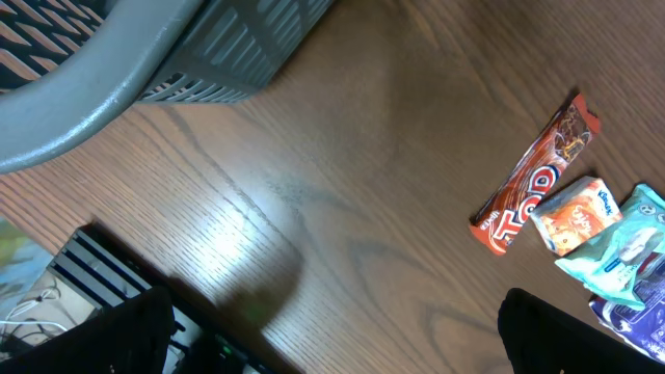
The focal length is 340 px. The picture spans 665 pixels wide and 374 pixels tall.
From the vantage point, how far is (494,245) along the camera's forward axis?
1.167 ft

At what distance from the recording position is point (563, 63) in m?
0.35

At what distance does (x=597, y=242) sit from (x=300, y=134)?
0.33 metres

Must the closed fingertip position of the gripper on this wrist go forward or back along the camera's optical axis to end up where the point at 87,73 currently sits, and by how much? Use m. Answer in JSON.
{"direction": "forward", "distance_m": 0.018}

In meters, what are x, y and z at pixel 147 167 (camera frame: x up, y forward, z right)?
(0.022, 0.363, -0.204)

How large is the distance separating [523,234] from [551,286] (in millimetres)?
71

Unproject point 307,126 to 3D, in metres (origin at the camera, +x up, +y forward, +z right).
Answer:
(0.065, 0.357, -0.030)

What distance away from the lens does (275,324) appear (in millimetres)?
384

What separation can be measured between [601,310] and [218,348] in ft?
1.38

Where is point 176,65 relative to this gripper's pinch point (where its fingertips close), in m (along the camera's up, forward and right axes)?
(0.092, 0.066, -0.076)

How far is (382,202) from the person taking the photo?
367mm

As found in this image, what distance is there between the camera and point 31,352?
59mm

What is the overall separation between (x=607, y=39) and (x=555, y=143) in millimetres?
124

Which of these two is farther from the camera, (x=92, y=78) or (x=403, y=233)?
(x=403, y=233)

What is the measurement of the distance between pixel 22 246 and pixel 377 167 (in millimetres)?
404

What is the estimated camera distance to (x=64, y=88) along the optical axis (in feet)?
0.37

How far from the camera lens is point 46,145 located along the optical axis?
0.380 ft

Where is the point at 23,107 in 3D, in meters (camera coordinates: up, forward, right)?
(0.028, 0.116, -0.108)

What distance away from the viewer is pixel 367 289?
1.243ft

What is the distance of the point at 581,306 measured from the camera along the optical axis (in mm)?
381

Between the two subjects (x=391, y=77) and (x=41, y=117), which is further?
(x=391, y=77)

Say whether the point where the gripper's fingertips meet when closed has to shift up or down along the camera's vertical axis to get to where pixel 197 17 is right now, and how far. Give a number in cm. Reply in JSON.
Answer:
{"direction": "up", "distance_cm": 10.5}

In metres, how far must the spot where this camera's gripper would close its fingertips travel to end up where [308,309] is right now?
0.31

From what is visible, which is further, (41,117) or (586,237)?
(586,237)

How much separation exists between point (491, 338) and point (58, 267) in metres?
0.49
